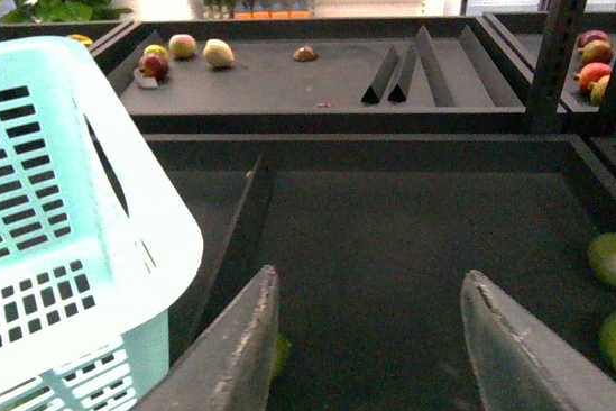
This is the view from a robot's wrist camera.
Q1. What is the depth gap between the gripper fingertips and the basket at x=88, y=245, along the approach direction only in centimetres? Leave out the unit.
A1. 25.8

Q2. For alignment with the basket, would you move the gripper left or right?
A2. left

